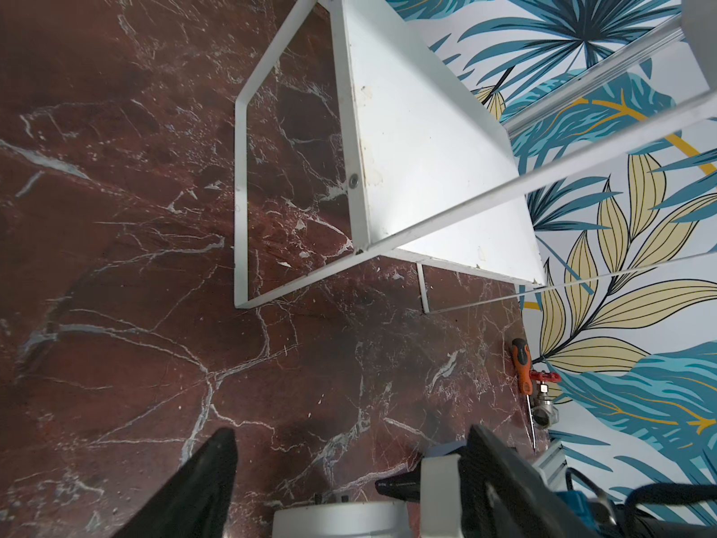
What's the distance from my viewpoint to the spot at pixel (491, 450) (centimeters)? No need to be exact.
approximately 8 cm
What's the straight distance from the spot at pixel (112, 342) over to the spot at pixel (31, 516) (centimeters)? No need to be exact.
approximately 9 cm
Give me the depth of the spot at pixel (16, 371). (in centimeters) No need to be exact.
approximately 16 cm
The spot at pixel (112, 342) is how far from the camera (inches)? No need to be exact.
approximately 8 in
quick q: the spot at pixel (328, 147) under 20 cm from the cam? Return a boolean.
false
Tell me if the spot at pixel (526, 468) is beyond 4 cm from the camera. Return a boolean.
true
